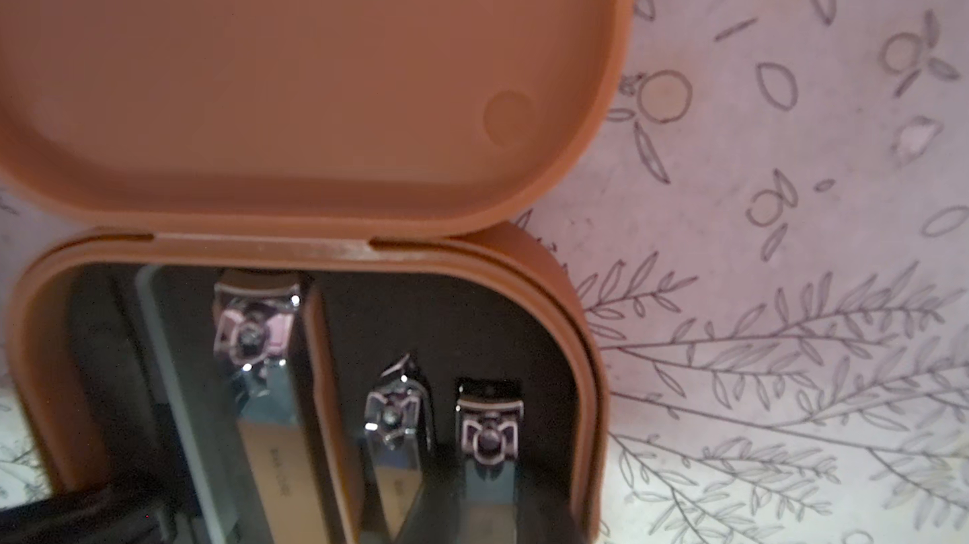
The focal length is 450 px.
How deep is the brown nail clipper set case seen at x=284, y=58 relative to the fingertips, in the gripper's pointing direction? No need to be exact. The along-axis distance from the fingertips to the brown nail clipper set case works out to 14 millimetres.
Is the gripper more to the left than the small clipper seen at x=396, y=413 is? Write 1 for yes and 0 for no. 0
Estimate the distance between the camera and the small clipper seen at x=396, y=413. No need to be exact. Along the camera's viewing axis, the small clipper seen at x=396, y=413 is 88 millimetres out.
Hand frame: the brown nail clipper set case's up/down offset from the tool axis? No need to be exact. To bring the jaws onto the brown nail clipper set case vertically in the wrist view, the gripper should travel 80 millimetres up.
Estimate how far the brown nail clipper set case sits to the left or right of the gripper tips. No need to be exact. The lateral shift required before the jaws line up with the brown nail clipper set case is 33 millimetres left.
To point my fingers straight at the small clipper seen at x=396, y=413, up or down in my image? Judging by the wrist camera, the tool tip reaches alignment with the small clipper seen at x=396, y=413 by moving up.
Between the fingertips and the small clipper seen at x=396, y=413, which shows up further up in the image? In the image, the small clipper seen at x=396, y=413 appears further up.
